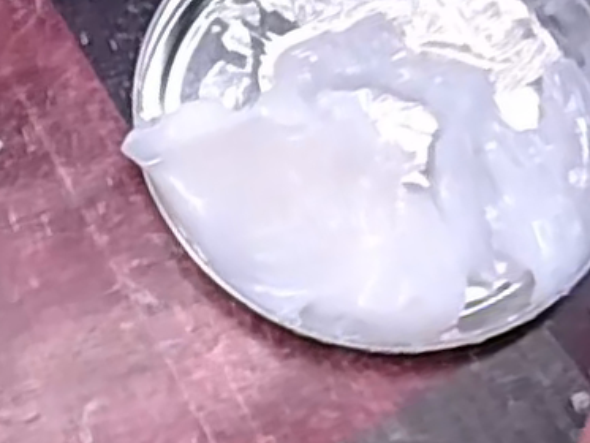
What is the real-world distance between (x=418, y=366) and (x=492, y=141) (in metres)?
0.064

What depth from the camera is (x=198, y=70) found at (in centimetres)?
27.8

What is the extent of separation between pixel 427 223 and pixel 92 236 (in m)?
0.086

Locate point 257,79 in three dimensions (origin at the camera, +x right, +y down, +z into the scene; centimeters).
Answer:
(-1.1, -4.0, 28.0)

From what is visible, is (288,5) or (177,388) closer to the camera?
(177,388)

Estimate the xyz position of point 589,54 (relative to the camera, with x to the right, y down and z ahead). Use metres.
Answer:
(0.080, -0.046, 0.287)

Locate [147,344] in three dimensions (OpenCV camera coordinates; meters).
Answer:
(-0.038, 0.031, 0.251)

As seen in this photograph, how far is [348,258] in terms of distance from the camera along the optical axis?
9.70 inches

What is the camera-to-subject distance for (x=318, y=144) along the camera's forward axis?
244 millimetres

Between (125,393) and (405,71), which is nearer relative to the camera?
(125,393)

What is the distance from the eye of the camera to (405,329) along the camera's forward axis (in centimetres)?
24.7

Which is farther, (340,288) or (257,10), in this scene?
(257,10)

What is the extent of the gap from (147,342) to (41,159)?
0.058 m

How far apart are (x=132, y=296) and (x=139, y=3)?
8.7cm

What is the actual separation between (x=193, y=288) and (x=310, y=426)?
0.045 metres

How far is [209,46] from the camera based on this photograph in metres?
0.281

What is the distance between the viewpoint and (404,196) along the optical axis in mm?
257

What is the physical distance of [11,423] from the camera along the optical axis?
0.241 m

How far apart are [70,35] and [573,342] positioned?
0.518 ft

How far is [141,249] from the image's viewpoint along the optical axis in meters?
0.260

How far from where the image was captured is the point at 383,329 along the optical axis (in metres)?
0.248
